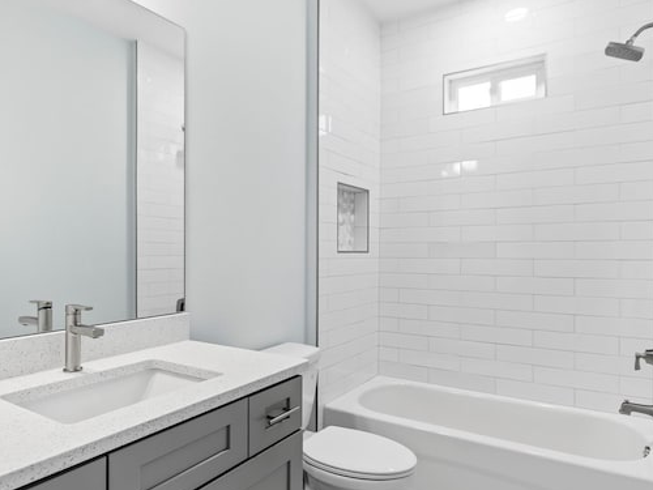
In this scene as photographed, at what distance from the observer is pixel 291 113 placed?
2.38 m

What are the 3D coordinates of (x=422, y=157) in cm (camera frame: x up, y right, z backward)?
(58, 63, -307)

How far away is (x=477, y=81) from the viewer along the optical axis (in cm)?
300

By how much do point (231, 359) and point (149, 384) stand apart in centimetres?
26

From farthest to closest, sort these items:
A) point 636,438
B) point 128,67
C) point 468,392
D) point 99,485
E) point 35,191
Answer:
1. point 468,392
2. point 636,438
3. point 128,67
4. point 35,191
5. point 99,485

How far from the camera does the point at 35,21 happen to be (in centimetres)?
123

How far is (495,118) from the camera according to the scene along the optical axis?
285 centimetres

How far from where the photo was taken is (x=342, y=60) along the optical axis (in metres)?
2.77

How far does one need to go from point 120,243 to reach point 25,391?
0.55 m

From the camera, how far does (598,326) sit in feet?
8.46

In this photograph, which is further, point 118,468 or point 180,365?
point 180,365

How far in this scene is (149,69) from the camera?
1545 mm

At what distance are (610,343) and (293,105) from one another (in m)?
2.13

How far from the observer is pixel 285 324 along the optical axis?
2.30 metres

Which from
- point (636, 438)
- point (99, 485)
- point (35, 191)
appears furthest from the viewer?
point (636, 438)

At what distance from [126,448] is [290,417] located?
0.57 metres

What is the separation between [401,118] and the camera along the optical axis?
3.15 m

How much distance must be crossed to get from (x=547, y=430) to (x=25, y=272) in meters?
2.64

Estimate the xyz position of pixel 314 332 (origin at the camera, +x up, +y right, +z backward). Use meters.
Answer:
(-0.47, -0.07, -2.46)

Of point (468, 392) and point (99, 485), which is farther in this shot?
point (468, 392)

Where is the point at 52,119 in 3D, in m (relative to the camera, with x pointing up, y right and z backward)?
(0.36, -0.78, -1.26)

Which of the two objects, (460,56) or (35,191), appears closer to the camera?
(35,191)

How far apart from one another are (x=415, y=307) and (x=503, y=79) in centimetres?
154
